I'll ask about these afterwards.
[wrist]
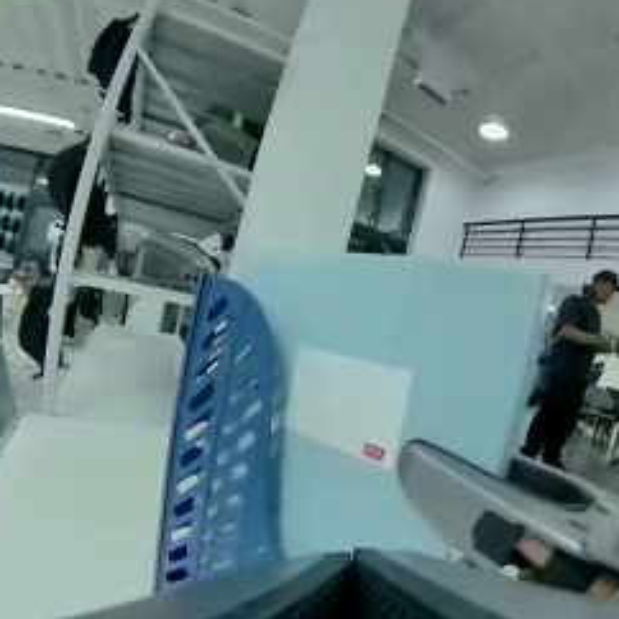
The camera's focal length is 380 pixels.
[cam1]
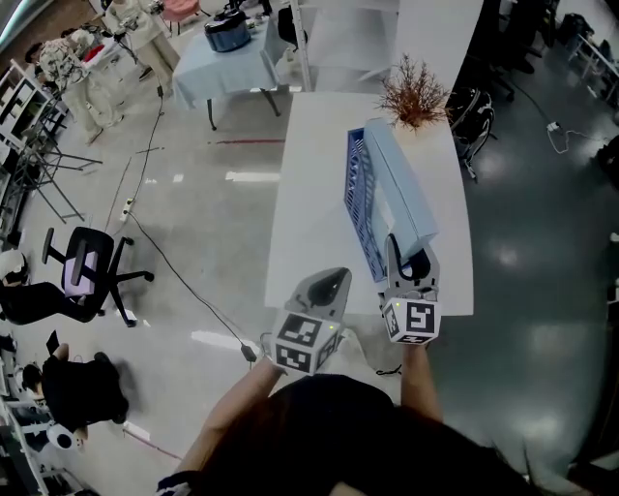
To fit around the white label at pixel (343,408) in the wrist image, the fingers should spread 5.5 cm.
